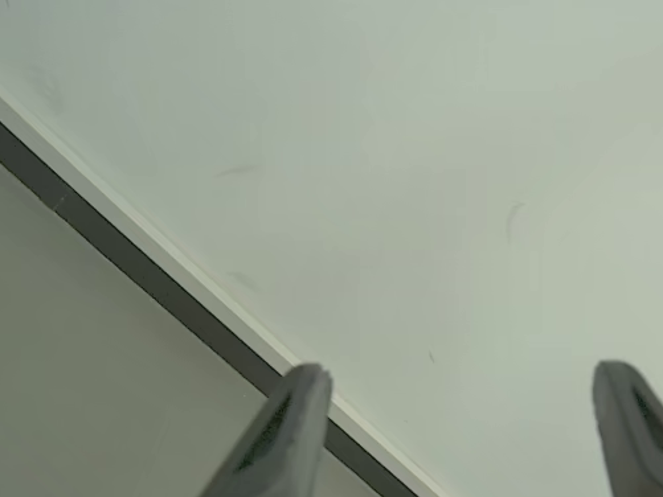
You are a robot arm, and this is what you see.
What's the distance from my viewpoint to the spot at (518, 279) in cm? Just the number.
62.8
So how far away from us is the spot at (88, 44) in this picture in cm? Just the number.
65.6
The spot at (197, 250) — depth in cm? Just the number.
71.9
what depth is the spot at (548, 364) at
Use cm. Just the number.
65.7
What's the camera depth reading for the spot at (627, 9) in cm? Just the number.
50.8
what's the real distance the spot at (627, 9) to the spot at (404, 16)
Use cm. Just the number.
18.2
